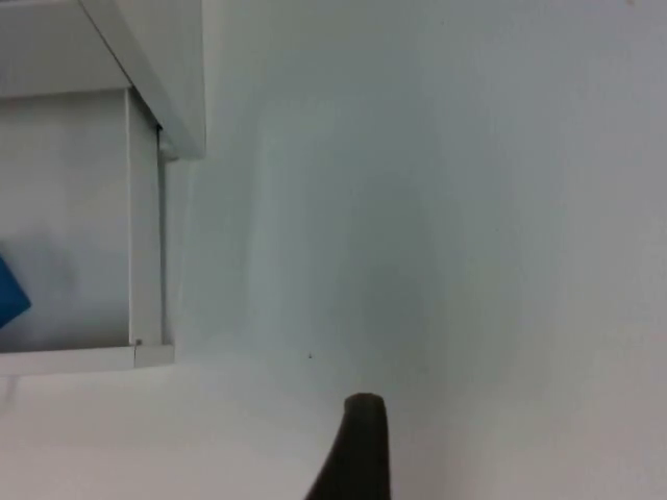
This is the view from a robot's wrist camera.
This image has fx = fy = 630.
**How far does the spot at [526, 85] lie from the point of view of this shot? Tell me briefly.**
Approximately 44.7 centimetres.

**Could you tell me how far apart the spot at [526, 85] and the spot at [332, 416] really are? Tell me briefly.**
Around 26.3 centimetres, point to point.

**If I'm looking through this camera, how far away is the spot at [359, 465]? Tell me briefly.**
Maybe 8.6 centimetres.

**More than 26 centimetres between the camera and the spot at [553, 472]?**
Yes.

**What is the distance between the camera and the spot at [18, 263]? Answer in a sentence.**
I'd say 42.3 centimetres.

